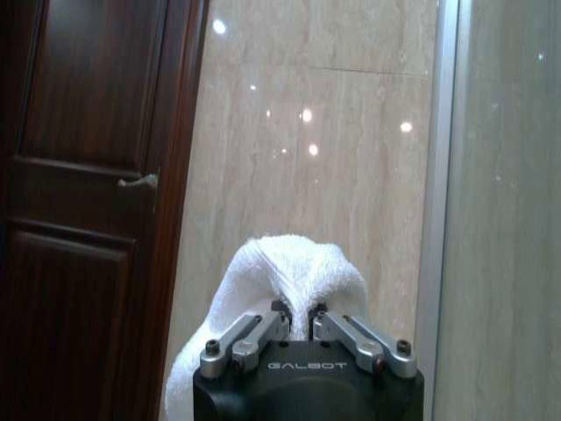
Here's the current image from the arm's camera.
Which is nearer to us in this shot, the towel at (293, 267) or the spot at pixel (422, 146)?
towel at (293, 267)
I'd like to know the distance between the towel at (293, 267) and the spot at pixel (249, 271). Answer in centimeters. Number only.
3.8
Tell me which of the spot at pixel (232, 177) and the spot at pixel (408, 312) is more distant from the lens.
spot at pixel (232, 177)
How big is the depth gap between the spot at pixel (39, 400) and the spot at pixel (248, 142), in centimeters? Number only.
14.5
Seen from the camera, which is farther off, the spot at pixel (249, 271) or the spot at pixel (450, 138)?
spot at pixel (450, 138)
how far away is the spot at pixel (408, 312) from the spot at pixel (248, 142)
Answer in centimeters. Number only.
42.7
